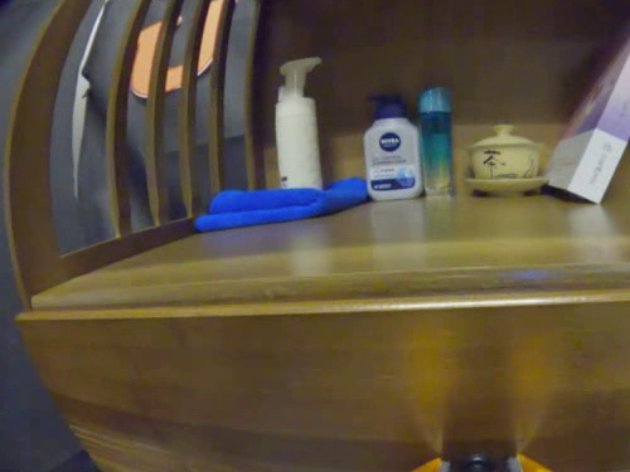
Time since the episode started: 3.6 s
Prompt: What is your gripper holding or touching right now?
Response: My gripper doesn't appear to be holding or touching anything.

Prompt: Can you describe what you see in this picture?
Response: A wooden surface with slats at its left side holds a blue cloth, two pump bottles, a teal bottle, a lidded cup on a saucer and a white and purple box.

Prompt: What's the distance to the spot near 474,412 from the camera position?
Response: 11.9 cm.

Prompt: Estimate depth: the spot at 618,183.
Response: 36.3 cm.

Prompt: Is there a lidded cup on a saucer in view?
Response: Yes, there is.

Prompt: what is distance of the spot at 452,355 to the camera
Response: 11.8 cm.

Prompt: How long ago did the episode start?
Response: The episode started 3.6 seconds ago.

